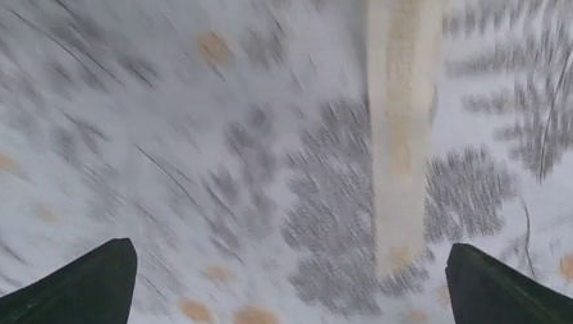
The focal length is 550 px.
**Now find how far the spot at pixel column 489, row 91 is from the spot at pixel column 542, row 252. [cm] Format: JSON**
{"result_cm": 10.1}

**What's the distance from my viewpoint to the spot at pixel column 564, row 222, in cm? Format: JSON**
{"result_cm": 24.9}

**For this image, determine the depth of the spot at pixel column 297, row 173. [cm] Format: JSON**
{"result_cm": 25.5}

**If I'm looking through this camera, how far away is the spot at pixel column 18, row 76, in cm? Format: JSON**
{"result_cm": 24.3}

**Can you estimate how far the spot at pixel column 18, row 76 is from the spot at pixel column 564, row 222, in cm? Format: JSON**
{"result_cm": 25.4}

**i need the depth for the spot at pixel column 269, row 3
[cm] Format: JSON**
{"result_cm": 20.2}

**Estimate depth: the spot at pixel column 489, row 91. [cm] Format: JSON**
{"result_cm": 21.1}

